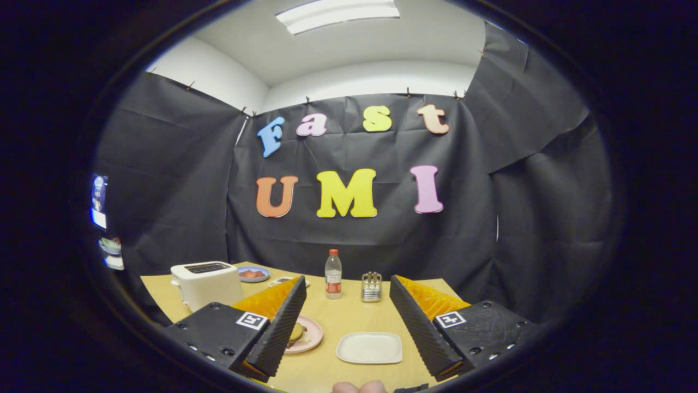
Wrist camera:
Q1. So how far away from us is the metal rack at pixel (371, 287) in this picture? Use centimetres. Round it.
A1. roughly 56cm

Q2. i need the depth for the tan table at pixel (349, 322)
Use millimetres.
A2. roughly 392mm

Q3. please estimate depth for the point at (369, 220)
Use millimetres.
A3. roughly 983mm

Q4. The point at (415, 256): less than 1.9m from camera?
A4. yes

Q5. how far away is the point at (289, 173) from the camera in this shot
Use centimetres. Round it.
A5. roughly 110cm

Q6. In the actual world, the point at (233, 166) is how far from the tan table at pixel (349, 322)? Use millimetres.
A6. roughly 1362mm

